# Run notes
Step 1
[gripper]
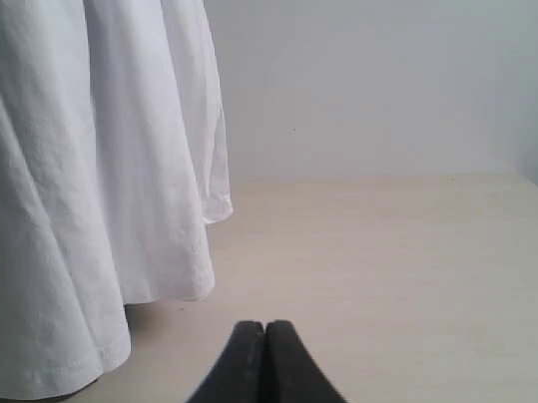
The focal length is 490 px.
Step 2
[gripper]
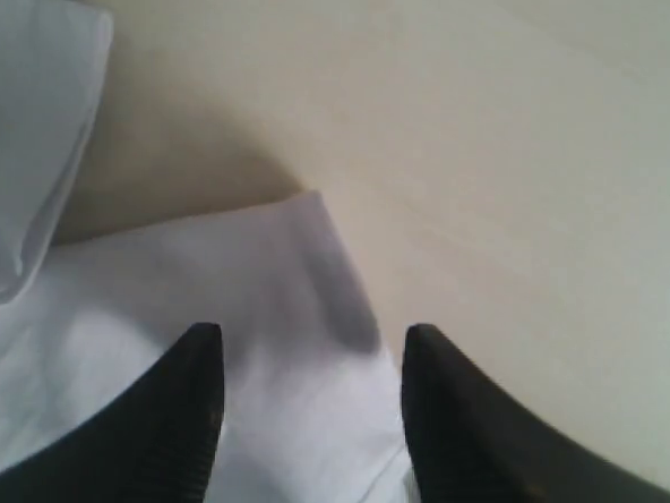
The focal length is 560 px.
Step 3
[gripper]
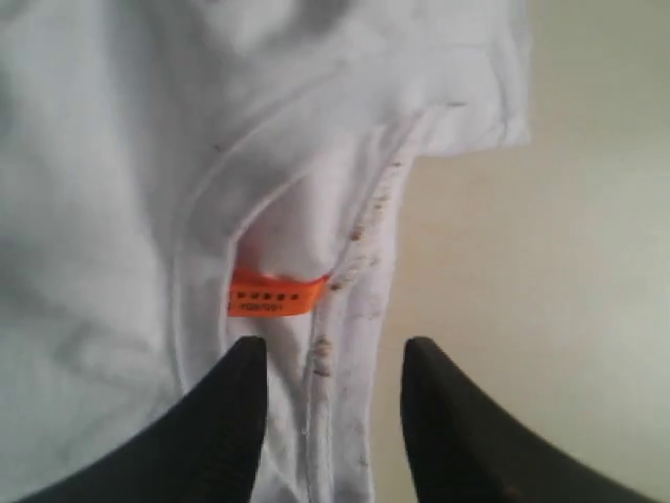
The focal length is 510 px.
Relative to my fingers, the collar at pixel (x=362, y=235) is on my right.
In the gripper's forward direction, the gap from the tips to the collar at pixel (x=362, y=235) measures 9 cm.
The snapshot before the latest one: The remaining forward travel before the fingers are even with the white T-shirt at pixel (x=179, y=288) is 3 cm.
